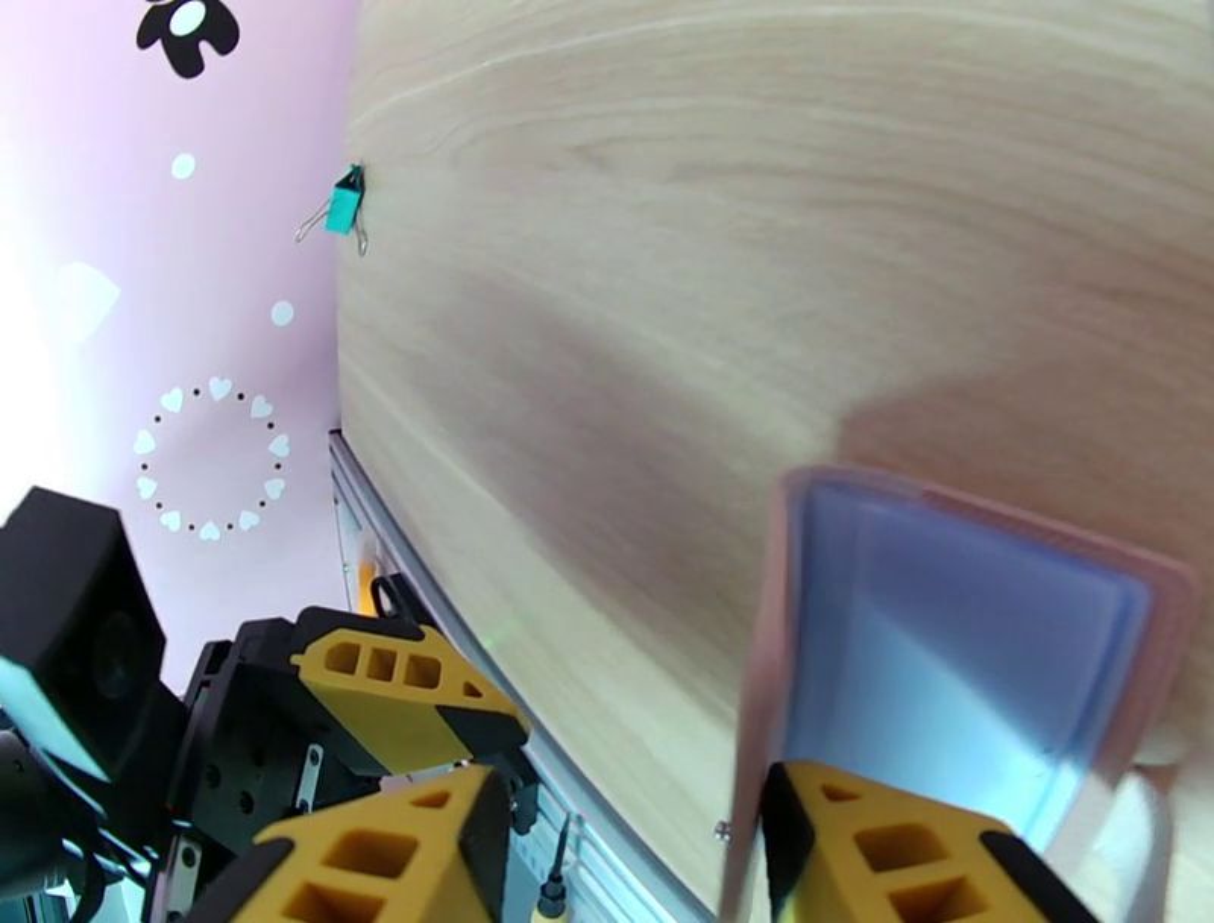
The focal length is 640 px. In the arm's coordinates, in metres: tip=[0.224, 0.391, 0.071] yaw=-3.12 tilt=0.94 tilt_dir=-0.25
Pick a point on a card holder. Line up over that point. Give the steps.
Card holder: at (955, 667)
Where the gripper would land: (862, 661)
Error right in the image ~ 0.022 m
Error up in the image ~ 0.008 m
Image right, in the arm's axes = (cos(yaw), sin(yaw)) = (cos(-3.12), sin(-3.12)) = (-1.000, -0.022)
Image up, in the arm's axes = (-sin(yaw), cos(yaw)) = (0.022, -1.000)
Move = error right * image right + error up * image up = 0.022 * (-1.000, -0.022) + 0.008 * (0.022, -1.000) = (-0.022, -0.008) m
New position = tip + move = (0.224, 0.391) + (-0.022, -0.008) = (0.202, 0.383) m
Length of the move = sqrt((-0.022)**2 + (-0.008)**2) = 0.023 m
Lined up before the move (within 0.02 m)? 0.023 >= 0.02, so no
